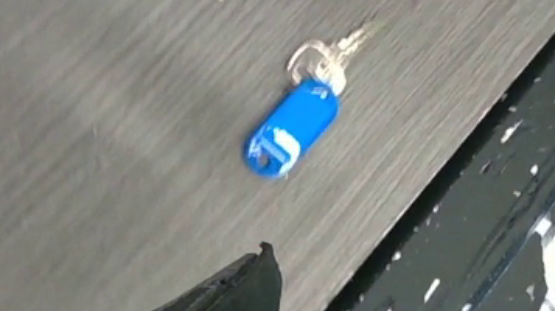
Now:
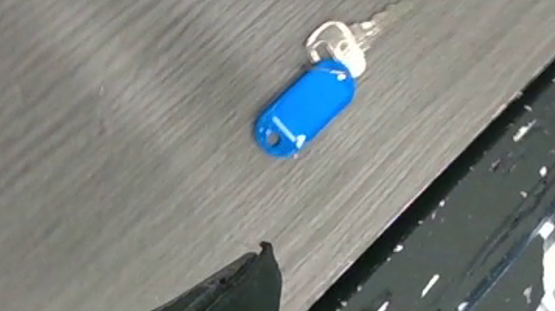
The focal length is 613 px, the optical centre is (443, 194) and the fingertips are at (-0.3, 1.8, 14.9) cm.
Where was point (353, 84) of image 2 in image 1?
[335, 102]
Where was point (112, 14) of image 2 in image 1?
[99, 56]
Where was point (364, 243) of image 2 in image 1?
[362, 254]
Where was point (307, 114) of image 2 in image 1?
[293, 134]
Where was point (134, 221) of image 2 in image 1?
[136, 251]
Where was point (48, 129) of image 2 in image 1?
[48, 170]
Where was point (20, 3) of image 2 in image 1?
[12, 54]
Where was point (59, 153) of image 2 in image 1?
[60, 191]
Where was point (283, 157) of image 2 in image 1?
[275, 178]
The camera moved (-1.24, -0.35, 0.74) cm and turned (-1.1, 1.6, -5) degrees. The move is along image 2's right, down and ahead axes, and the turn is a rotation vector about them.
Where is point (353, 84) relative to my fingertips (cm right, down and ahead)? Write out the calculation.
Match in image 1: (335, 102)
Lens distortion: small
Without the rotation = (335, 102) rotated by (1.1, -1.6, 5) degrees = (326, 80)
Parallax in x = 326 - 353 = -27 px
Pixels from centre = 326 - 443 = -117 px
Depth = (focal length · move right - pixels from centre · move ahead) / parallax = (613 · (-1.24) - (-117) · 0.74) / (-27) = (-760.12 - (-86.58)) / (-27) = -673.54 / (-27) = 24.9 cm
Right of the camera = (x - centre x) · depth / focal length = (353 - 443) · 24.9 / 613 = -3.7 cm
Down from the camera = (y - centre y) · depth / focal length = (84 - 194) · 24.9 / 613 = -4.5 cm
From the fingertips = (right, down, depth) - fingertips = (-3.7, -4.5, 24.9) - (-0.3, 1.8, 14.9) = (-3.4, -6.3, 10.0) cm
Between the fingers? no
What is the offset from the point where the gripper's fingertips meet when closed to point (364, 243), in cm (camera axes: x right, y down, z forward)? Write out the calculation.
Match in image 1: (362, 254)
Lens distortion: small
Without the rotation = (362, 254) rotated by (1.1, -1.6, 5) degrees = (340, 234)
Parallax in x = 340 - 364 = -24 px
Pixels from centre = 340 - 443 = -103 px
Depth = (focal length · move right - pixels from centre · move ahead) / parallax = (613 · (-1.24) - (-103) · 0.74) / (-24) = (-760.12 - (-76.22)) / (-24) = -683.9 / (-24) = 28.5 cm
Right of the camera = (x - centre x) · depth / focal length = (364 - 443) · 28.5 / 613 = -3.7 cm
Down from the camera = (y - centre y) · depth / focal length = (243 - 194) · 28.5 / 613 = 2.3 cm
From the fingertips = (right, down, depth) - fingertips = (-3.7, 2.3, 28.5) - (-0.3, 1.8, 14.9) = (-3.4, 0.5, 13.6) cm
Between the fingers? no
